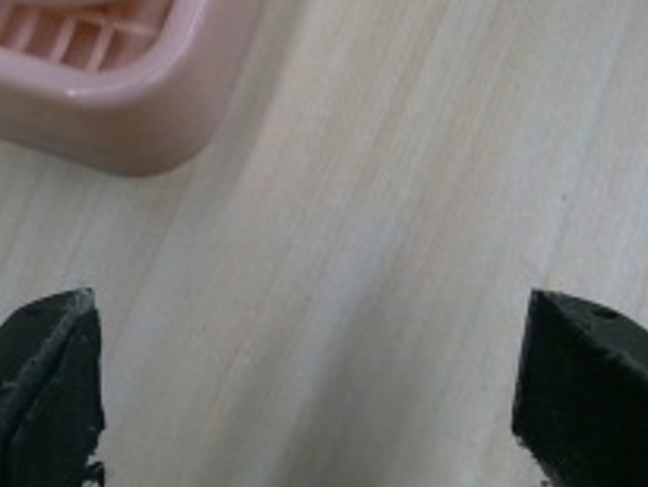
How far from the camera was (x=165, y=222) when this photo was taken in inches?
6.11

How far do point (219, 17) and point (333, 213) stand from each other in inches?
1.92

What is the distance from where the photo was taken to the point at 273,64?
167 mm

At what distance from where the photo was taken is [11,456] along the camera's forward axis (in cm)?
6.4

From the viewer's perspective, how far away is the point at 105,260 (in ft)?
0.500

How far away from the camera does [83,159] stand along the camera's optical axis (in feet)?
0.503

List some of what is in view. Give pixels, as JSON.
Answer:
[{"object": "dish", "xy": [55, 49]}]

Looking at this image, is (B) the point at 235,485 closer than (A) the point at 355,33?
Yes

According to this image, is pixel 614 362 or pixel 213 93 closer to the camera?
pixel 614 362

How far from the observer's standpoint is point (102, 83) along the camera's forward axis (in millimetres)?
128

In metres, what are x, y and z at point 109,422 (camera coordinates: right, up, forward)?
(-0.047, -0.039, 0.143)

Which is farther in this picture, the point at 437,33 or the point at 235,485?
the point at 437,33

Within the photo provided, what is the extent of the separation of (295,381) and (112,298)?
45 mm

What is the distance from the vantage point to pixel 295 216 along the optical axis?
158 mm

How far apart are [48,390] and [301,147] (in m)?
0.100

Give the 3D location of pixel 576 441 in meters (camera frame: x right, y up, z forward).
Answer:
(0.032, -0.025, 0.089)

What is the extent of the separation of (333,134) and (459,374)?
0.062 metres

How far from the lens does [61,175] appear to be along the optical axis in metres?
0.157
